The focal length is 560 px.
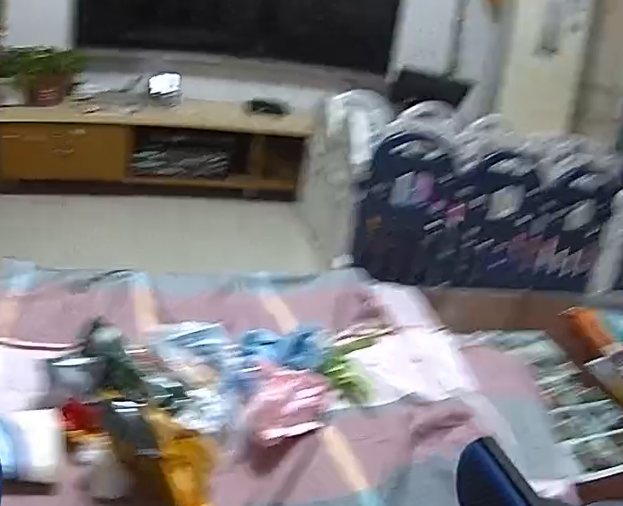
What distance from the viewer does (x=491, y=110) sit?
293.3 centimetres

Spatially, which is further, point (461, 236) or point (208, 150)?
point (208, 150)

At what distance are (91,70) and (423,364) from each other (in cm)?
243.3

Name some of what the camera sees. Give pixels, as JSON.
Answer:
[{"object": "trash", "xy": [178, 403]}]

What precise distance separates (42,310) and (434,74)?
2630 millimetres

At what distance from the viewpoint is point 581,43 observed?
8.524ft

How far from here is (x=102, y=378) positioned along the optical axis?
0.55 meters

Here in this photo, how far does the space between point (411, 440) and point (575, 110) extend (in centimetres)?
292.3

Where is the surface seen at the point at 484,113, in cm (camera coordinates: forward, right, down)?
(311.7, 103.5, -81.8)

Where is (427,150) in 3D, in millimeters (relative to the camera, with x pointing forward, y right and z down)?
(1783, 384, -333)

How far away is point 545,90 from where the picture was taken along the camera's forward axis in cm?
273.5

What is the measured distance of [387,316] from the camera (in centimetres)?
82.8

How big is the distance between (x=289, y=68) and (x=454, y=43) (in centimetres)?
98.5

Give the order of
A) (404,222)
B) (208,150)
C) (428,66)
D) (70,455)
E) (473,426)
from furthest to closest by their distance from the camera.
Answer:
1. (428,66)
2. (208,150)
3. (404,222)
4. (473,426)
5. (70,455)

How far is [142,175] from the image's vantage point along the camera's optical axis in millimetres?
2419

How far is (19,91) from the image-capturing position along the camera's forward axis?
7.260 feet

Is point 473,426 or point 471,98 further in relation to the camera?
point 471,98

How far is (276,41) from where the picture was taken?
2.70 m
